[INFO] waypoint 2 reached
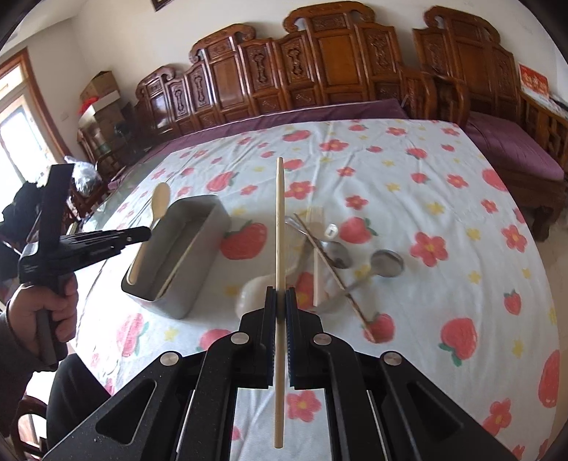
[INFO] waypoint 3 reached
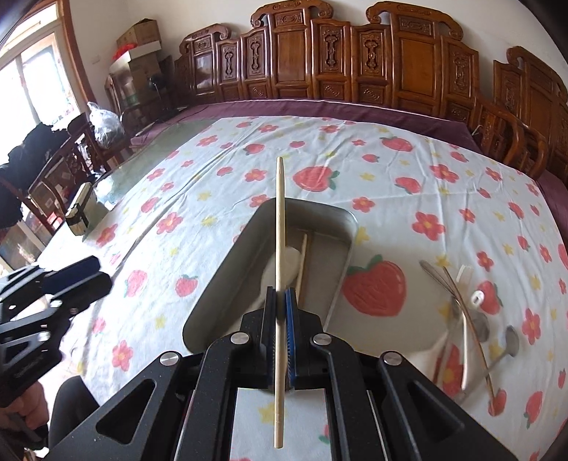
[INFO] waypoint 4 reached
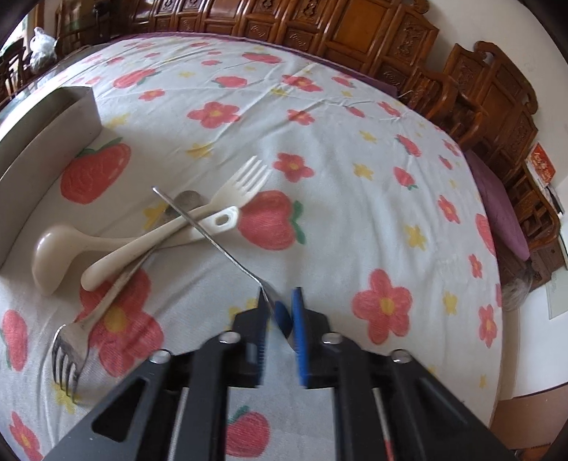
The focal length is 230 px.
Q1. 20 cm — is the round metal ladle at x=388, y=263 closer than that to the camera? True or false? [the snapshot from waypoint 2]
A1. False

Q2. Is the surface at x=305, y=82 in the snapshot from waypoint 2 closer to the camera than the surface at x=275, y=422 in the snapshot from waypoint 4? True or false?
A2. False

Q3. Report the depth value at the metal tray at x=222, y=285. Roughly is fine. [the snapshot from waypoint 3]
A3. 23 cm

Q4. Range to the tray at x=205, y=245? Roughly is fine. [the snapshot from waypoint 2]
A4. 32 cm

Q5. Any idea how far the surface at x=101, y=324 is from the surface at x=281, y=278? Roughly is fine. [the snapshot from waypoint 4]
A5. 12 cm

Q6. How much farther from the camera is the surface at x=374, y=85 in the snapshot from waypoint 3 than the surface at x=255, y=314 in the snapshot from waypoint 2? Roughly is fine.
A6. 84 cm

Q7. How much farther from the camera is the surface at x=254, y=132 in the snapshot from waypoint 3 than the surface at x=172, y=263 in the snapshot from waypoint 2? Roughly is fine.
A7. 22 cm

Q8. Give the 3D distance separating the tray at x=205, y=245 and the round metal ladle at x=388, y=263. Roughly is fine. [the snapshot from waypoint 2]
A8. 25 cm

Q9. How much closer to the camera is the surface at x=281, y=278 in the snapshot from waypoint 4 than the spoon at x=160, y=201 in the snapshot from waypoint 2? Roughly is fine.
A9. 14 cm

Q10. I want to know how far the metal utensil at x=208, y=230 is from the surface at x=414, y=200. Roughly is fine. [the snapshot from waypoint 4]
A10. 21 cm

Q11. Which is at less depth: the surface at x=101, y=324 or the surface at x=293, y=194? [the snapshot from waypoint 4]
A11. The surface at x=101, y=324

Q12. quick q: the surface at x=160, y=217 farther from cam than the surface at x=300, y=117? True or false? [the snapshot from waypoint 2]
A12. False

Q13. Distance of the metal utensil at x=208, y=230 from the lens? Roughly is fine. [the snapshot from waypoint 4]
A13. 14 cm

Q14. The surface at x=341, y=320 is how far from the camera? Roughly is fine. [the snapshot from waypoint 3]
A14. 22 cm

